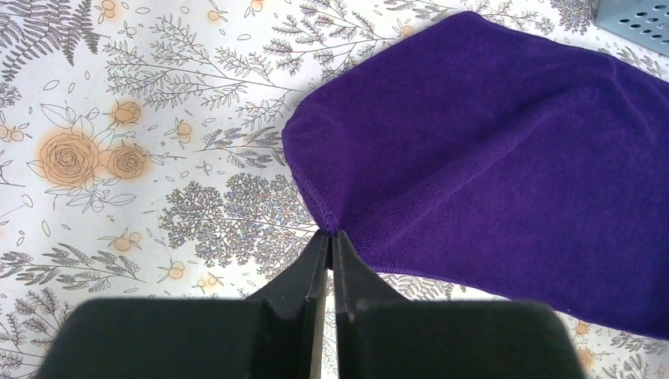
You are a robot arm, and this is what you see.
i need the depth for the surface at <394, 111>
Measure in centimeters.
30.2 centimeters
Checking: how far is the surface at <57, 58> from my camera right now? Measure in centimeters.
25.8 centimeters
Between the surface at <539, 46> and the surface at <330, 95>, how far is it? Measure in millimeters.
214 millimeters
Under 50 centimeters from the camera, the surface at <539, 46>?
Yes
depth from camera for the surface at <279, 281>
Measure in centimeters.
9.0 centimeters
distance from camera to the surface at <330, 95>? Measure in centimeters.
29.3 centimeters
